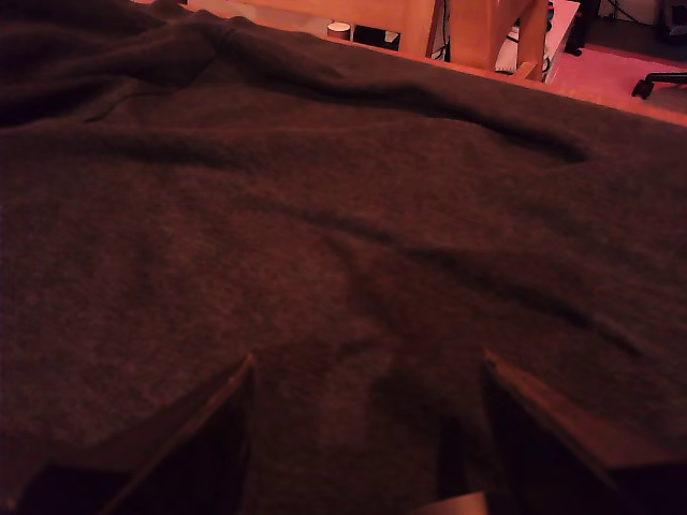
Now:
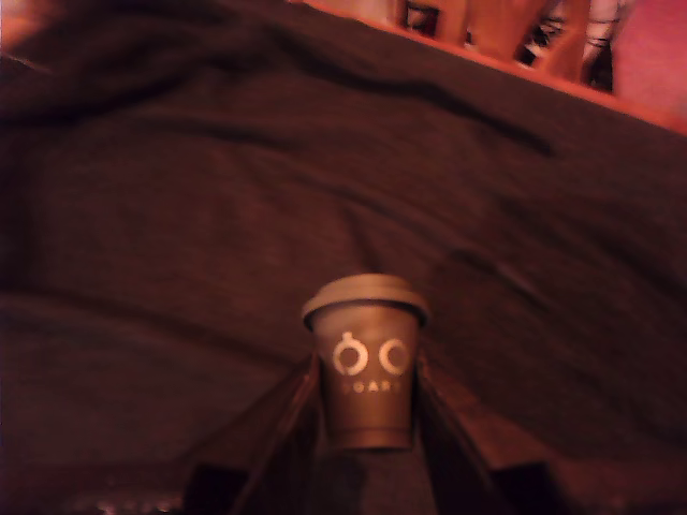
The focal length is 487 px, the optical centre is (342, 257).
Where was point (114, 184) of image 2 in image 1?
out of view
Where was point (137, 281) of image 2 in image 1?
out of view
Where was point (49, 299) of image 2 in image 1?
out of view
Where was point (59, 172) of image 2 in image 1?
out of view
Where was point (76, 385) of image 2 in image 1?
out of view
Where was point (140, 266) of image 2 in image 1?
out of view
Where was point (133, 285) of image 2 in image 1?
out of view
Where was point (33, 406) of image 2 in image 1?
out of view
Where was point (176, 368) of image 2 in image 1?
out of view
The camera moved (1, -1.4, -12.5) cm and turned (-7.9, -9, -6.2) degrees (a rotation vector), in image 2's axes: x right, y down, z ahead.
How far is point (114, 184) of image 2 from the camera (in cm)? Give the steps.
In image 1: out of view, so can't triangulate
Depth by eye ≈ 36.5 cm
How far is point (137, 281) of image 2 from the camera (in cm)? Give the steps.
In image 1: out of view, so can't triangulate
Depth by eye ≈ 31.6 cm
